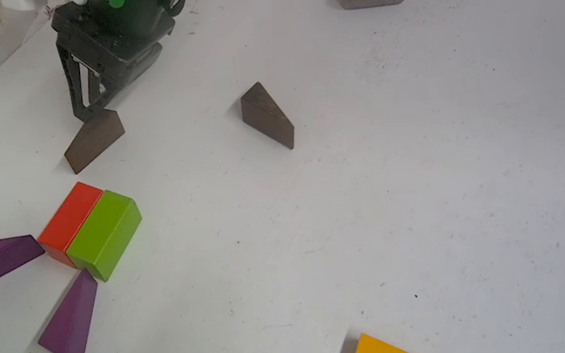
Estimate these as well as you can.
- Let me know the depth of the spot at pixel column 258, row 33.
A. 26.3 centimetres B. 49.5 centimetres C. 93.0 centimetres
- B. 49.5 centimetres
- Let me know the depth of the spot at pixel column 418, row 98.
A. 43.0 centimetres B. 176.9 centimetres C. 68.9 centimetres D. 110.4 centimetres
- A. 43.0 centimetres
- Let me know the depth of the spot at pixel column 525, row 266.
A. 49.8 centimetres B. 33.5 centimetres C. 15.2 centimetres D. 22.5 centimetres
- B. 33.5 centimetres
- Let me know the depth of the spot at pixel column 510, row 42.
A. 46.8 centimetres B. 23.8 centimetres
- A. 46.8 centimetres
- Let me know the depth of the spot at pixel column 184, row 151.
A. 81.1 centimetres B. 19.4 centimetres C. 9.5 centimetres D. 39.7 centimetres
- D. 39.7 centimetres
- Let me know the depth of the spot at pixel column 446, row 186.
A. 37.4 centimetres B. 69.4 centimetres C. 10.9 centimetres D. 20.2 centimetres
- A. 37.4 centimetres
